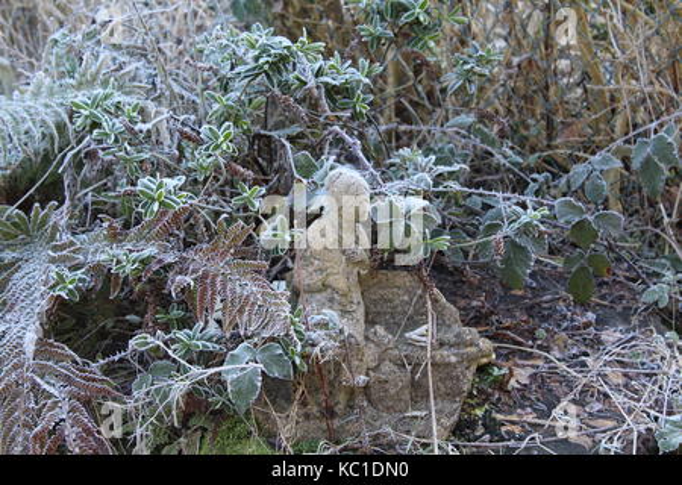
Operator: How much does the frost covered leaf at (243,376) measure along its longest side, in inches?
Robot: It's 3.4 in long.
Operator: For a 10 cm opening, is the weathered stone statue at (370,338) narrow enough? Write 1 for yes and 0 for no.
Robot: 0
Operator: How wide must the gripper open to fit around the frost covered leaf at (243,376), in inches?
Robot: It measures about 1.9 in.
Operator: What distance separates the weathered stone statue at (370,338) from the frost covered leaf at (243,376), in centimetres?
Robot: It's about 22.2 cm.
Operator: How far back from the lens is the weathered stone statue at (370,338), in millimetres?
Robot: About 1624 mm from the camera.
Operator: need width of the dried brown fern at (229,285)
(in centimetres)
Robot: Roughly 13.7 cm.
